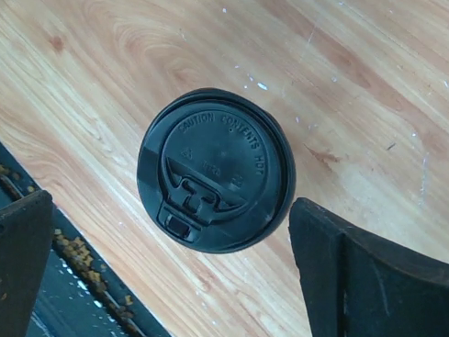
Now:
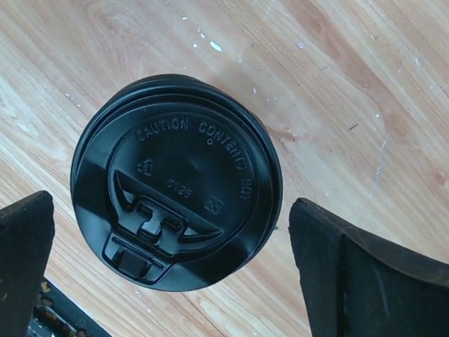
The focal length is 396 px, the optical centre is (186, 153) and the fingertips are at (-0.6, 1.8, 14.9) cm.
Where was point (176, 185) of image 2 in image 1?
[209, 165]
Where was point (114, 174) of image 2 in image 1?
[165, 160]
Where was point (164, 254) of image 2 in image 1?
[202, 221]
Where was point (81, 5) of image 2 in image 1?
[160, 65]
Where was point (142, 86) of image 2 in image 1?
[184, 96]
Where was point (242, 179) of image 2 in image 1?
[256, 158]
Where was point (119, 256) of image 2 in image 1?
[169, 221]
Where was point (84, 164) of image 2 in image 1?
[143, 151]
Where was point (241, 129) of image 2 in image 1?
[255, 120]
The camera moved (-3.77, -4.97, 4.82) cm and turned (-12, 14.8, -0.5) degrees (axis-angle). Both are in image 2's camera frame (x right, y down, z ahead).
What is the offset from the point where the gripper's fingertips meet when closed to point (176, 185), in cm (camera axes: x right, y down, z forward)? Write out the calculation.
Same point in image 1: (209, 165)
Lens distortion: small
Corrected for the turn = (209, 165) rotated by (12, -14.8, 0.5) degrees = (105, 80)
Shift in y = 80 − 185 = -105 px
Pixels from centre = 80 − 153 = -73 px
Depth = (focal length × move down − pixels from centre × move ahead) ÷ shift = (396 × (-4.97) − (-73) × 4.82) ÷ (-105) = (-1968.12 − (-351.86)) ÷ (-105) = -1616.26 ÷ (-105) = 15.4 cm
Right of the camera = (x − centre x) × depth ÷ focal length = (176 − 186) × 15.4 ÷ 396 = -0.4 cm
Down from the camera = (y − centre y) × depth ÷ focal length = (185 − 153) × 15.4 ÷ 396 = 1.2 cm
From the fingertips = (right, down, depth) − fingertips = (-0.4, 1.2, 15.4) − (-0.6, 1.8, 14.9) = (0.2, -0.6, 0.5) cm
Between the fingers? maybe
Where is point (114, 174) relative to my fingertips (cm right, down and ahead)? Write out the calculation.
Same point in image 1: (165, 160)
Lens distortion: small
Corrected for the turn = (165, 160) rotated by (12, -14.8, 0.5) degrees = (57, 73)
Shift in y = 73 − 174 = -101 px
Pixels from centre = 73 − 153 = -80 px
Depth = (focal length × move down − pixels from centre × move ahead) ÷ shift = (396 × (-4.97) − (-80) × 4.82) ÷ (-101) = (-1968.12 − (-385.6)) ÷ (-101) = -1582.52 ÷ (-101) = 15.7 cm
Right of the camera = (x − centre x) × depth ÷ focal length = (114 − 186) × 15.7 ÷ 396 = -2.9 cm
Down from the camera = (y − centre y) × depth ÷ focal length = (174 − 153) × 15.7 ÷ 396 = 0.8 cm
From the fingertips = (right, down, depth) − fingertips = (-2.9, 0.8, 15.7) − (-0.6, 1.8, 14.9) = (-2.3, -1.0, 0.8) cm
Between the fingers? maybe
